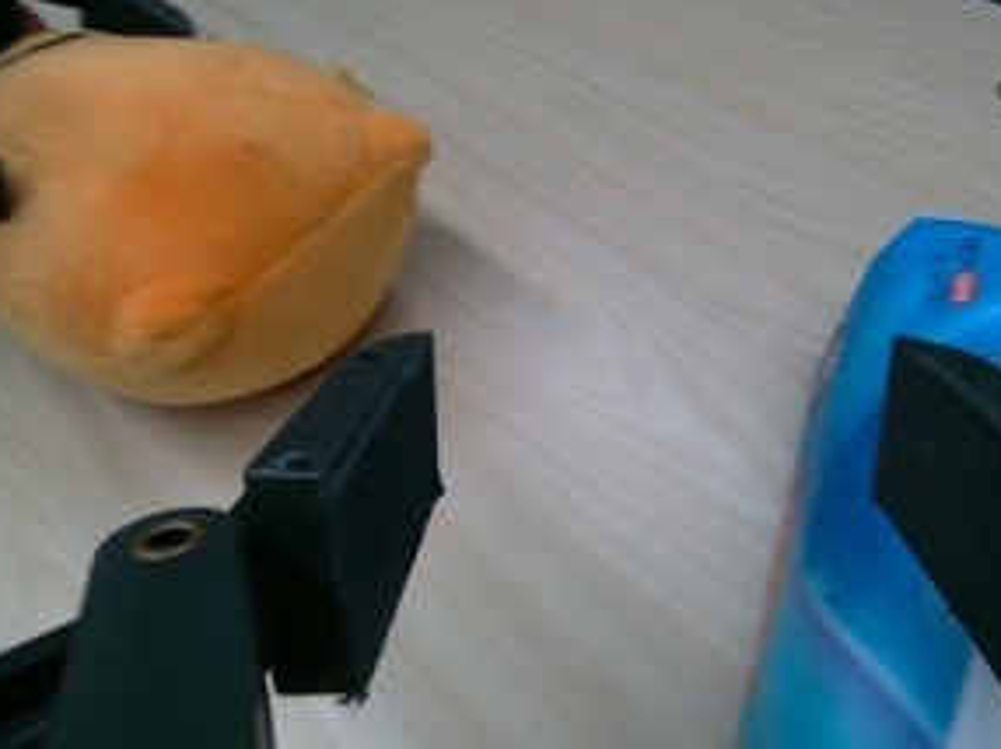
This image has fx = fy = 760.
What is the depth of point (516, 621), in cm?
20.1
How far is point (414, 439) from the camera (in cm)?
8.9
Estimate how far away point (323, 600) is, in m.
0.067
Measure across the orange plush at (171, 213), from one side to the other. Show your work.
Actual size ≈ 10.3 cm
Opposite edges: (133, 397), (207, 44)
Apparent size = √((207 − 133)² + (397 − 44)²) = 361 px
